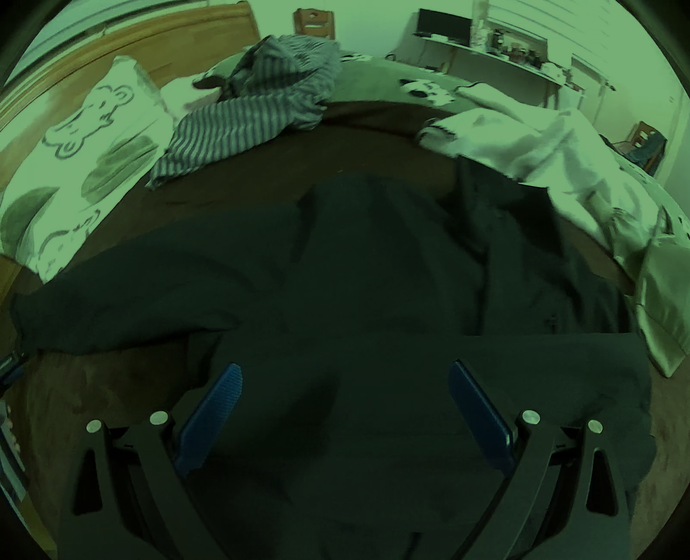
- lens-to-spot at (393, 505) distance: 136 mm
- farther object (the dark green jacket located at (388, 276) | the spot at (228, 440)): The dark green jacket located at (388, 276)
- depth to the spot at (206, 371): 182 mm
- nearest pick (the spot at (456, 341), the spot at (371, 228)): The spot at (456, 341)
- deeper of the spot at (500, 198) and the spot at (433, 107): The spot at (433, 107)
